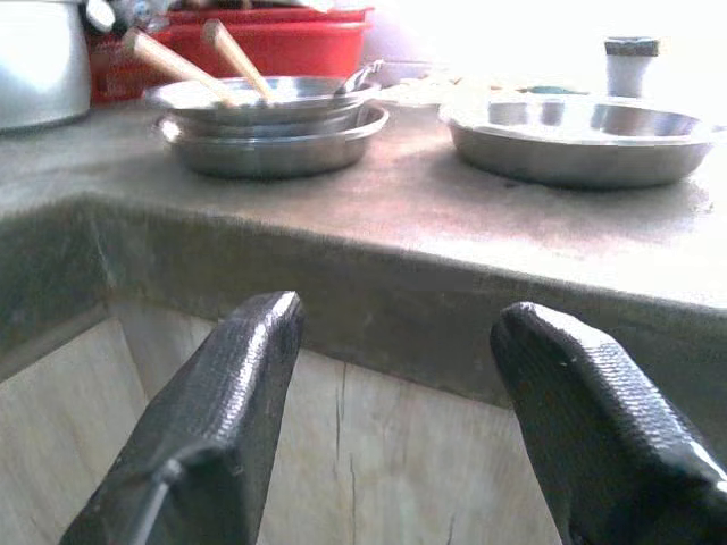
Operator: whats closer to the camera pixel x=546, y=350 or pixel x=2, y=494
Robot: pixel x=546, y=350
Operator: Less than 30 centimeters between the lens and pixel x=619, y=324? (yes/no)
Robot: yes
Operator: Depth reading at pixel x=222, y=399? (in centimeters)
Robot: 6.1 centimeters
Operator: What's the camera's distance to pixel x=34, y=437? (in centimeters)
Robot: 29.8 centimeters
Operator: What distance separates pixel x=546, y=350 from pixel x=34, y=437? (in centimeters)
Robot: 34.5 centimeters
